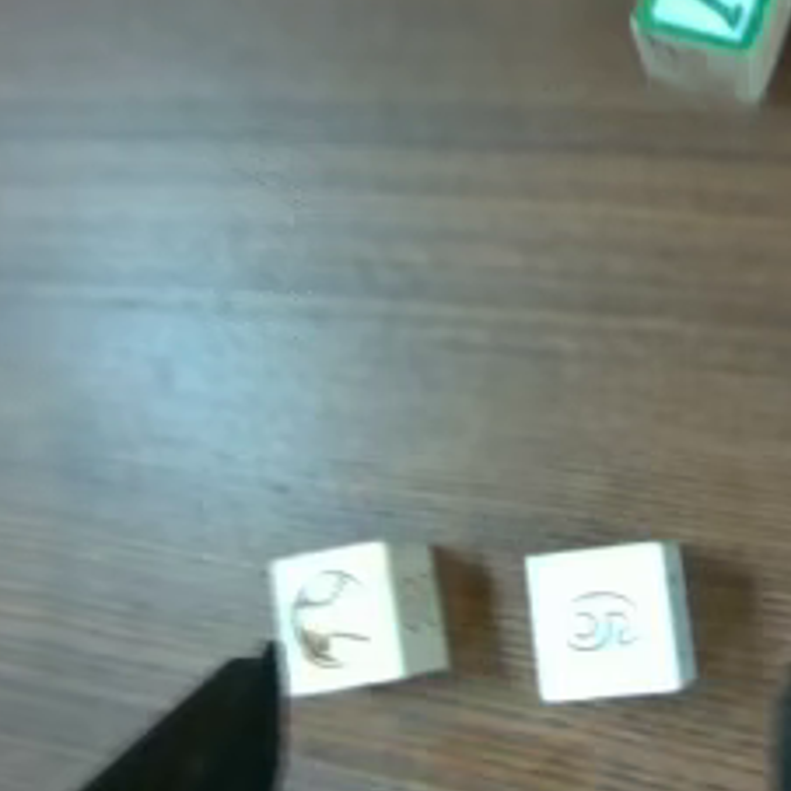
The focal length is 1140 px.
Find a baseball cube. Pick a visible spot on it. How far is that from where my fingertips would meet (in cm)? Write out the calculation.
Where the fingertips would meet: at (524, 715), depth ≈ 9.5 cm
Baseball cube: at (355, 593), depth ≈ 25.1 cm
Ahead = object depth - fingertip depth = 25.1 - 9.5 = 15.6 cm
Right of the fingertips ≈ -3.8 cm
Down from the fingertips ≈ 3.0 cm
Distance = √(ahead² + right² + down²) = √(15.6² + (-3.8)² + 3.0²) = 16.3 cm
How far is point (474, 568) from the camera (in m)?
0.276
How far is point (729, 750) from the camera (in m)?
0.252
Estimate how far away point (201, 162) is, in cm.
32.1
